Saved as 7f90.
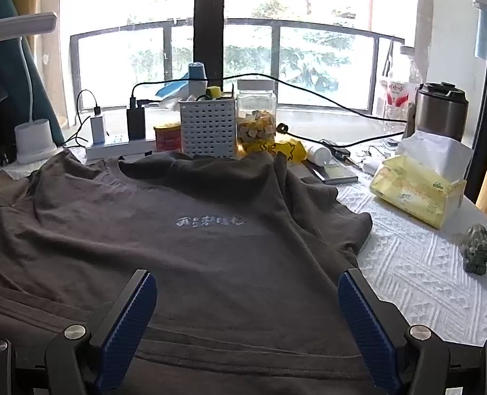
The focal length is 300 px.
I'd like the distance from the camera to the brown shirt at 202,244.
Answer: 29.7 cm
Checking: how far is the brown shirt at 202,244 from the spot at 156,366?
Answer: 14.2 cm
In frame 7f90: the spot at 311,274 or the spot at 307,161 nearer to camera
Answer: the spot at 311,274
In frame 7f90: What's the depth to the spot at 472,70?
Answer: 144.1 cm
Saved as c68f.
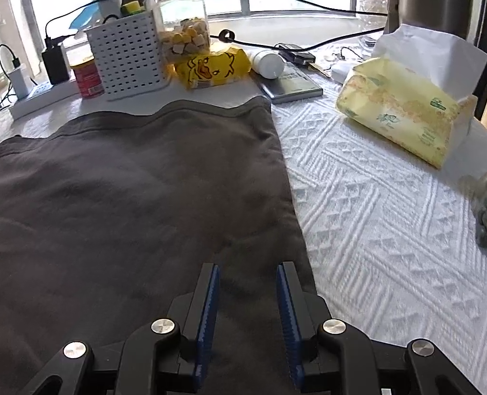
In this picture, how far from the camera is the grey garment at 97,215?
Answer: 20.0 cm
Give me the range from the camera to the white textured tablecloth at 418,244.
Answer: 16.5 cm
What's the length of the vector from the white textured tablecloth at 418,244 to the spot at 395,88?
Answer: 14.2 cm
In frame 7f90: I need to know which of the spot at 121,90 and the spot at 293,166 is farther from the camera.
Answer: the spot at 121,90
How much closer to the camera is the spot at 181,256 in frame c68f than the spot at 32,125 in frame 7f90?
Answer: 35.5 cm
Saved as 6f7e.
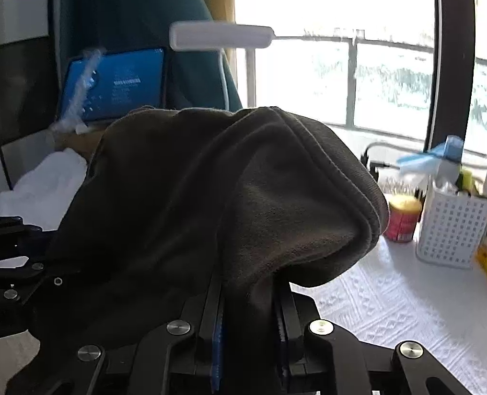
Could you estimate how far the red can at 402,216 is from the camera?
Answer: 39.2 cm
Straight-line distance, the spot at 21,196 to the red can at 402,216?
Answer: 64.3 cm
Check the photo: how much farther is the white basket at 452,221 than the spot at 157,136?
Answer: 15.8 cm
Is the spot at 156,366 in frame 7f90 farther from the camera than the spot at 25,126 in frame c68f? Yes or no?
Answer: no
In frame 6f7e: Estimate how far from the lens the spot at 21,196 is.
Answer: 43.1 cm
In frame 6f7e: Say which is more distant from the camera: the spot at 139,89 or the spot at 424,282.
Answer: the spot at 139,89
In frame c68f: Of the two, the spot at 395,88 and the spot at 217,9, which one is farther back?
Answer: the spot at 217,9
